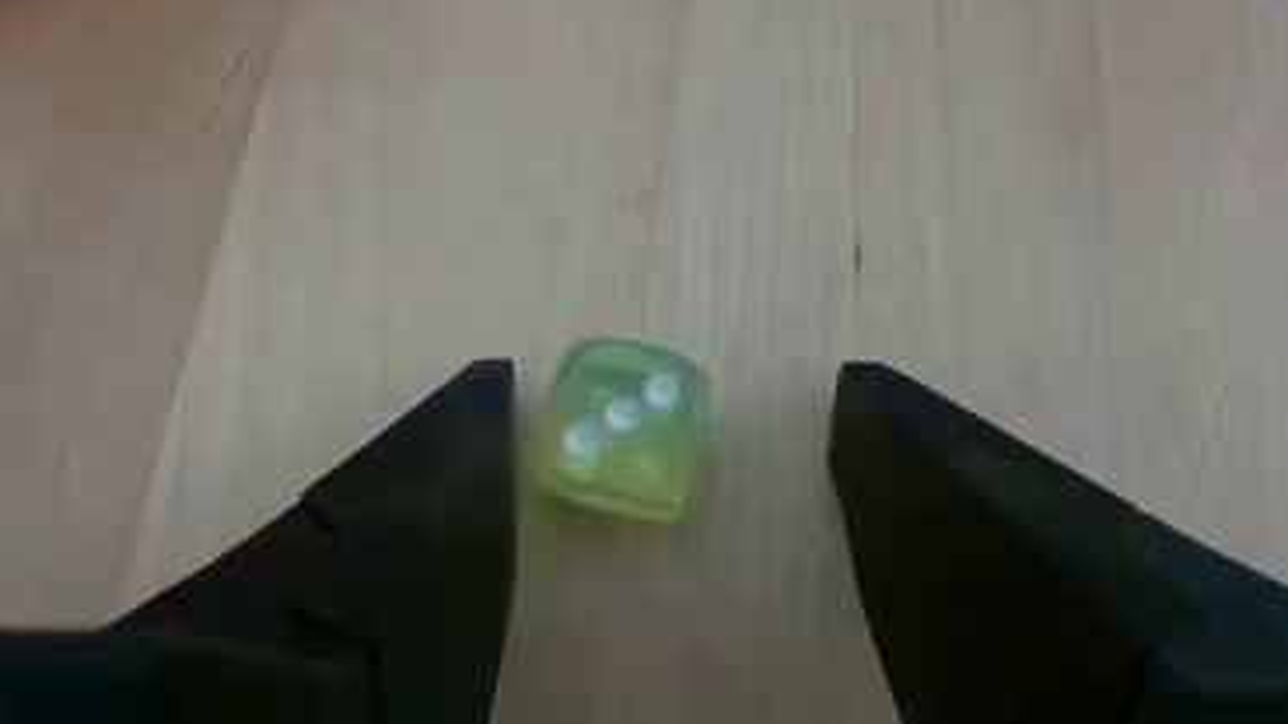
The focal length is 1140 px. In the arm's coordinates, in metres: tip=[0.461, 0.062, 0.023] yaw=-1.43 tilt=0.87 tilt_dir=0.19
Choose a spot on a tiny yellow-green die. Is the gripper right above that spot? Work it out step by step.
Tiny yellow-green die: pixel (628, 435)
Where the gripper would land: (671, 412)
Offset right in the image: about -0.005 m
Offset up in the image: about -0.004 m
Image right, in the arm's axes = (cos(yaw), sin(yaw)) = (cos(-1.43), sin(-1.43)) = (0.140, -0.990)
Image up, in the arm's axes = (-sin(yaw), cos(yaw)) = (0.990, 0.140)
Move = offset right * image right + offset up * image up = -0.005 * (0.140, -0.990) + (-0.004) * (0.990, 0.140) = (-0.005, 0.004) m
Target = tip + move = (0.461, 0.062) + (-0.005, 0.004) = (0.456, 0.066) m
Length of the move = sqrt((-0.005)^2 + 0.004^2) = 0.006 m
Lined up (within 0.02 m)? 0.006 < 0.02, so yes
